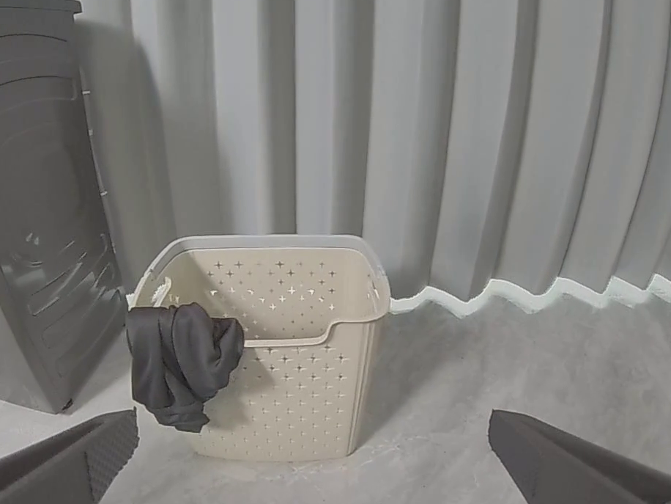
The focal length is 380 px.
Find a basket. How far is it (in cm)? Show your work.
Position in the image: (311, 300)
Endpoints: (259, 236), (259, 460)
Size in pixels = 460 - 236 = 224 px
True size ≈ 42.4 cm
Distance = focal length · true size / size in pixels = 380 · 42.4 / 224 = 71.9 cm
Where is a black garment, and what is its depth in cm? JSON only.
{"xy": [184, 351], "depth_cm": 47.7}
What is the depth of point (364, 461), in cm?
64.8
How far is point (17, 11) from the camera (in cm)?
54.7
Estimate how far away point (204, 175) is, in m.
1.021
